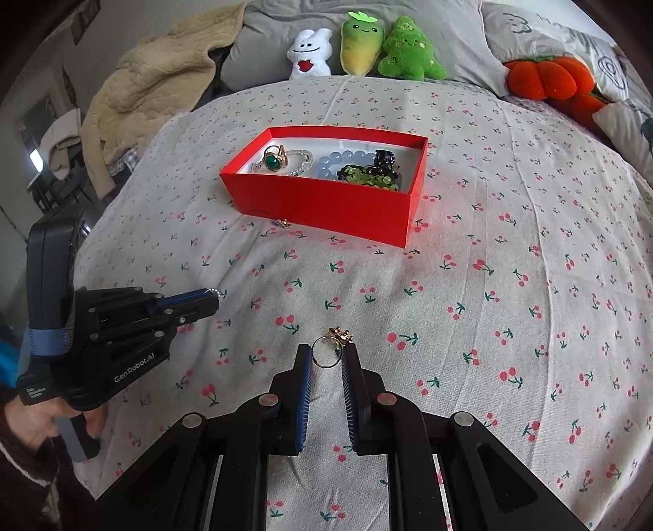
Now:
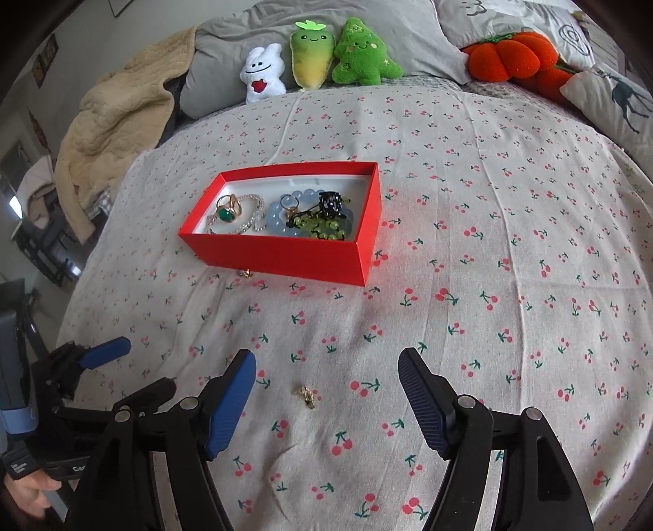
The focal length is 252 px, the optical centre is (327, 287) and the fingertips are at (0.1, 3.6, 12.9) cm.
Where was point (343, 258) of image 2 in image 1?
[393, 211]
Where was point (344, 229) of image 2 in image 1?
[396, 185]
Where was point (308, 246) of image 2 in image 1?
[362, 192]
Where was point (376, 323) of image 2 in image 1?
[417, 280]
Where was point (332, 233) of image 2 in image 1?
[384, 186]
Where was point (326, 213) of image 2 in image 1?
[380, 169]
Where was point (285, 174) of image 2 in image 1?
[336, 137]
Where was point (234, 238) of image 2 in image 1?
[283, 180]
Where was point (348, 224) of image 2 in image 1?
[399, 183]
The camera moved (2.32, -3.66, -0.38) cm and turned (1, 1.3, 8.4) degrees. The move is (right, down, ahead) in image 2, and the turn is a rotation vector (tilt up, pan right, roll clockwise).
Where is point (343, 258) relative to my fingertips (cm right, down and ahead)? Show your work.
Same point in image 1: (393, 211)
Lens distortion: too large to triangulate
Depth by eye ≈ 17.4 cm
Right of the camera = (x - centre x) · depth / focal length = (343 - 327) · 17.4 / 252 = 1.1 cm
Down from the camera = (y - centre y) · depth / focal length = (258 - 287) · 17.4 / 252 = -2.0 cm
Offset = (right, down, depth) - fingertips = (1.1, -2.0, 17.4) - (0.1, 3.6, 12.9) = (1.0, -5.6, 4.5) cm
Is that point where the fingertips would close? no
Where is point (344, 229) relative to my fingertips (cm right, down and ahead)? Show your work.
Same point in image 1: (396, 185)
Lens distortion: too large to triangulate
Depth by eye ≈ 17.9 cm
Right of the camera = (x - centre x) · depth / focal length = (344 - 327) · 17.9 / 252 = 1.2 cm
Down from the camera = (y - centre y) · depth / focal length = (229 - 287) · 17.9 / 252 = -4.1 cm
Offset = (right, down, depth) - fingertips = (1.2, -4.1, 17.9) - (0.1, 3.6, 12.9) = (1.1, -7.7, 5.0) cm
Is that point where the fingertips would close? no
